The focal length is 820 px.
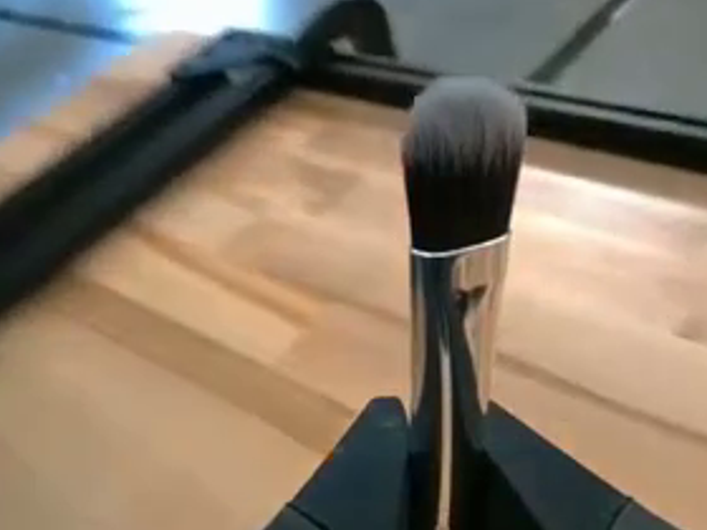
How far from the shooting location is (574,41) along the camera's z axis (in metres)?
2.19

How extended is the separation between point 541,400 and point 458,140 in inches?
9.09

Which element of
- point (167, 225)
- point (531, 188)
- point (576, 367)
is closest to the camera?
point (576, 367)

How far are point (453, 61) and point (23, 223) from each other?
6.446 feet

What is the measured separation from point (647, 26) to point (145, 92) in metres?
1.93

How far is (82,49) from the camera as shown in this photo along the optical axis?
297.0cm

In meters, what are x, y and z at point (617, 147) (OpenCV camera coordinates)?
(0.128, -0.057, 0.396)

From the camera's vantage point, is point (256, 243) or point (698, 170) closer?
point (698, 170)

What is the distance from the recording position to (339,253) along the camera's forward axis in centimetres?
39.4

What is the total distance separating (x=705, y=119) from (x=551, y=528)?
13.79 inches

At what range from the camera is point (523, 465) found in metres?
0.08

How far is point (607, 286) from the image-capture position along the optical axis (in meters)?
0.34

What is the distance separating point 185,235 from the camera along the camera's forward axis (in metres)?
0.44

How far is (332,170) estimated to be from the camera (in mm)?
448

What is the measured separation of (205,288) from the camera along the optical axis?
39.9cm

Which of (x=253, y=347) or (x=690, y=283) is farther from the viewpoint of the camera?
(x=253, y=347)

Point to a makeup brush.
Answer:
(458,233)

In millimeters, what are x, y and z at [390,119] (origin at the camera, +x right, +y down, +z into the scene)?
(21, -83, 473)
